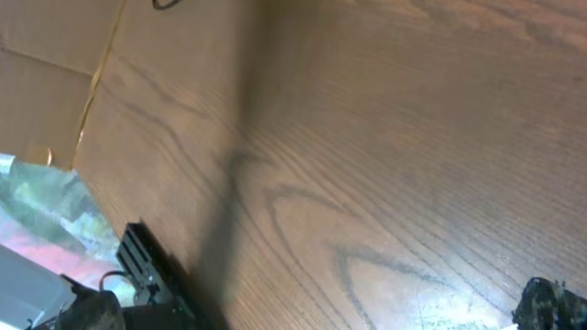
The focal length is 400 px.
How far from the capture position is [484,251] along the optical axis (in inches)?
10.62

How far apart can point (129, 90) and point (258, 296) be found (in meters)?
0.481

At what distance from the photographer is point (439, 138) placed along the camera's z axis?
308mm

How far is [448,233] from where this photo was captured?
290mm

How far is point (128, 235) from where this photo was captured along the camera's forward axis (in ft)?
1.955

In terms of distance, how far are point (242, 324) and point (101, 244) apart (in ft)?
2.375

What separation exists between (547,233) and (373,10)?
0.804ft

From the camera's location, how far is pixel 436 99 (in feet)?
1.032

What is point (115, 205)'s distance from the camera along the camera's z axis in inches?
27.10

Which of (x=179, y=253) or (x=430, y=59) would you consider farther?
(x=179, y=253)

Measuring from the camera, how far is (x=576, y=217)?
236mm

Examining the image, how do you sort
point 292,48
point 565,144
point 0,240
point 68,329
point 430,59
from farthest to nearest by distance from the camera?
point 0,240 → point 292,48 → point 430,59 → point 565,144 → point 68,329

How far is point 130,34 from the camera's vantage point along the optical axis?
0.754 meters

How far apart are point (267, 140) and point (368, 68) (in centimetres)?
14.1

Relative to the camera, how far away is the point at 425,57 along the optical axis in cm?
32.8

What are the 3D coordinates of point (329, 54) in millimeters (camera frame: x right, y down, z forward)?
(37, -112, 403)

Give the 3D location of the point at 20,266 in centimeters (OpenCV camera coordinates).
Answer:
(-23.5, 8.7, 34.4)

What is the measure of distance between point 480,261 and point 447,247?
2.5 centimetres

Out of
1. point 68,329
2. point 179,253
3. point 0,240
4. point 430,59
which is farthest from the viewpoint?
point 0,240

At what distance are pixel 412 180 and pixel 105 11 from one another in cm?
73.5

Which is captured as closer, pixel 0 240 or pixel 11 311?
pixel 11 311

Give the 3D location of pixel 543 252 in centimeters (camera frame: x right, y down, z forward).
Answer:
(16.2, 5.7, 24.5)

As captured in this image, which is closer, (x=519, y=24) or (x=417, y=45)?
(x=519, y=24)
